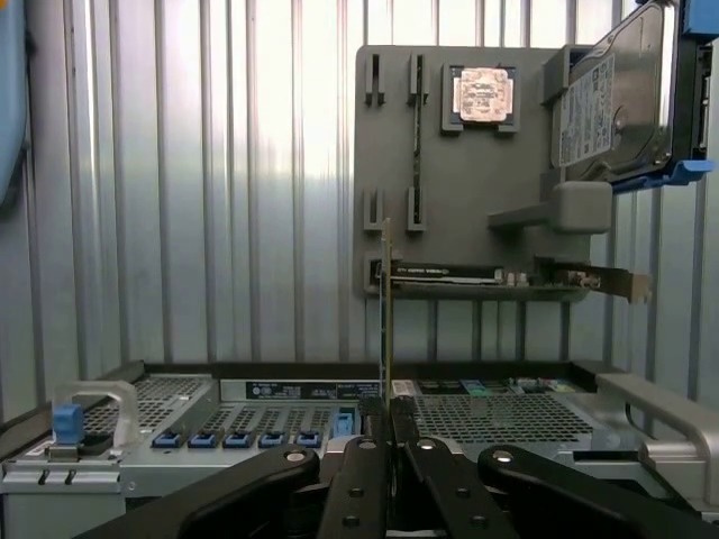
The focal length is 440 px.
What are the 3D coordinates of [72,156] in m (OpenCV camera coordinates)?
(-0.254, -0.105, 0.389)

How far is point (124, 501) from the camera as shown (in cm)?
23.7

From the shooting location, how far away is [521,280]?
31.8cm

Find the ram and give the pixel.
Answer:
(387,314)

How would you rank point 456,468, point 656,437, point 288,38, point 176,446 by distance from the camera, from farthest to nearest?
point 288,38
point 656,437
point 176,446
point 456,468

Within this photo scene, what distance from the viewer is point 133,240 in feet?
1.29

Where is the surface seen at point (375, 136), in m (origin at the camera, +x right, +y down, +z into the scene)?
(0.015, -0.119, 0.379)

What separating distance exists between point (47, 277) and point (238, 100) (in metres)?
0.23

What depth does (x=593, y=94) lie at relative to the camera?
30.5 cm

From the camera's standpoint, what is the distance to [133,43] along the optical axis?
384mm

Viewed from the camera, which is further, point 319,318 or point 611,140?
point 319,318

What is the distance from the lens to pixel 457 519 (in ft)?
0.24

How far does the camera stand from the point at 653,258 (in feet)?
1.29

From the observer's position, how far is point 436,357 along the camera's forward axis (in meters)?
0.40

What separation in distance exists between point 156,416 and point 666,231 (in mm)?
446

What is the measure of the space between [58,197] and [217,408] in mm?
236

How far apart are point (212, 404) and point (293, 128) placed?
244mm

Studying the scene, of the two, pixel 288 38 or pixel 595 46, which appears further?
pixel 288 38
